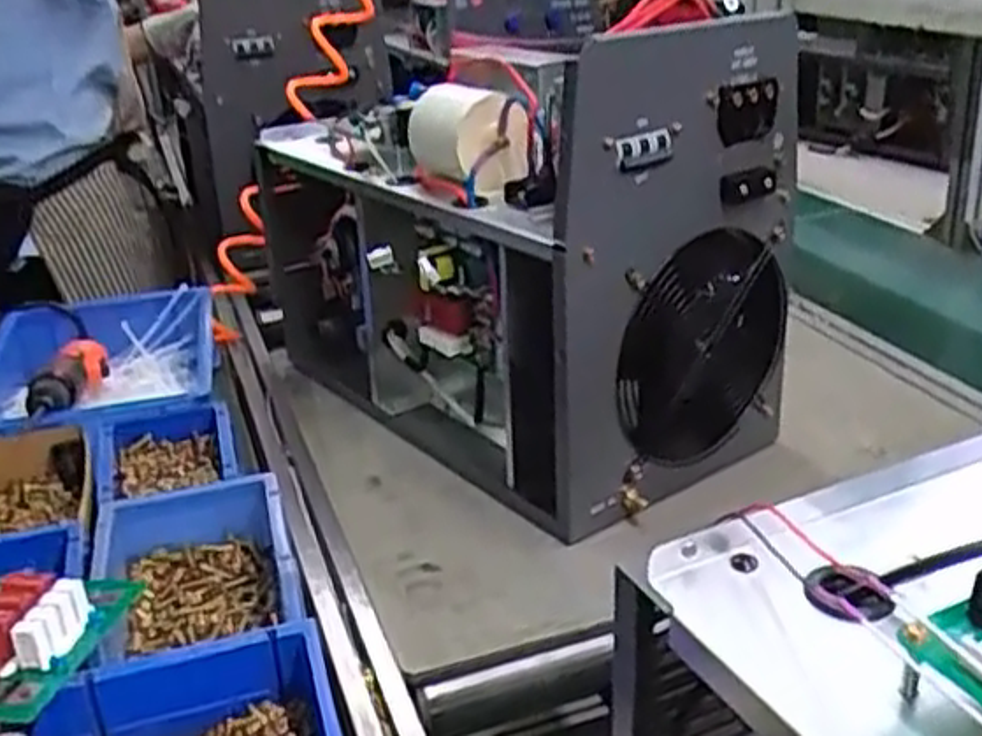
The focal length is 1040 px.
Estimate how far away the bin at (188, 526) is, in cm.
67.5
